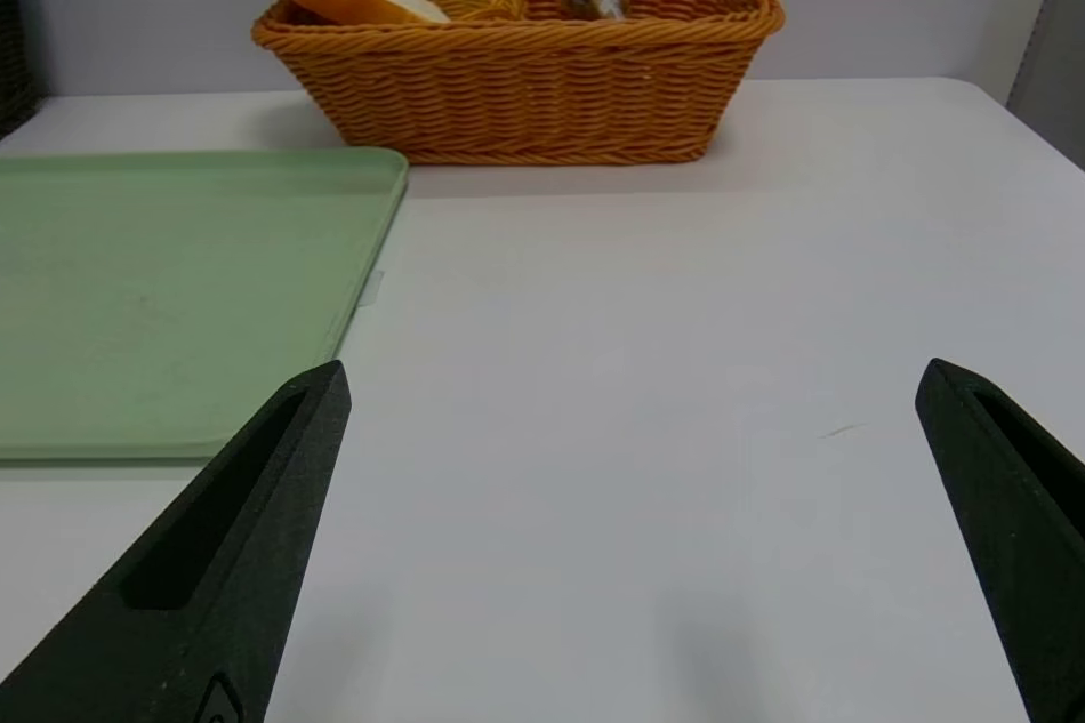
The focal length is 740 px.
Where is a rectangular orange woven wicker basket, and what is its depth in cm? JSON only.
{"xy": [547, 89], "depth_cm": 41.5}
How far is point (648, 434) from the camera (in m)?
0.276
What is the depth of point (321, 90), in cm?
42.0
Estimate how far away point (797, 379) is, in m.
0.297
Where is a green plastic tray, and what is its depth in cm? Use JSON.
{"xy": [86, 300], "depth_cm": 35.1}
